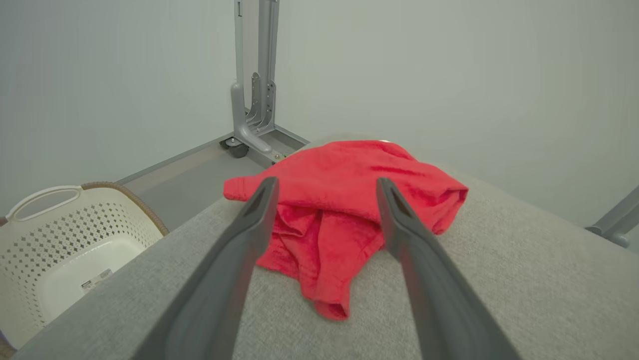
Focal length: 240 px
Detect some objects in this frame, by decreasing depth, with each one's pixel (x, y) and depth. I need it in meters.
1. gray metal stand: [259, 120]; 0.913 m
2. red cloth: [326, 227]; 0.187 m

